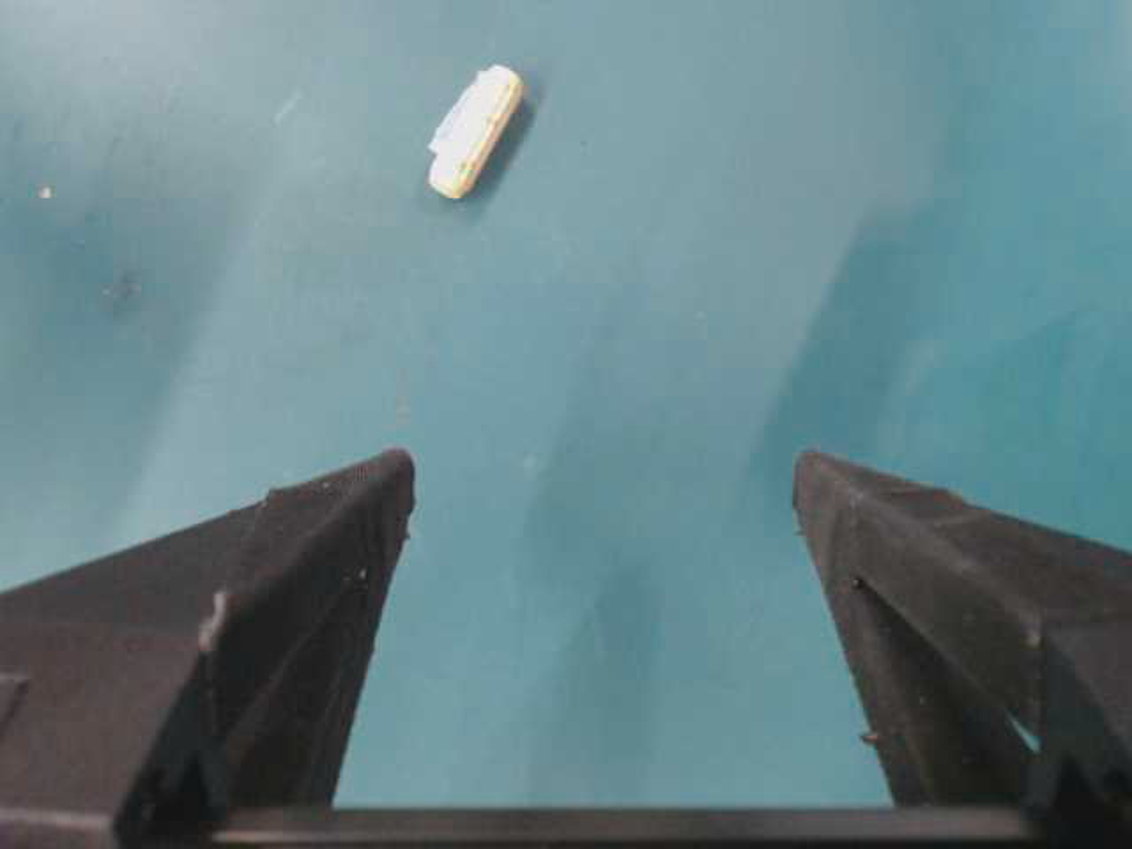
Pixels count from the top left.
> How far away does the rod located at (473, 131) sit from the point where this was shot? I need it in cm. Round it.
~20 cm
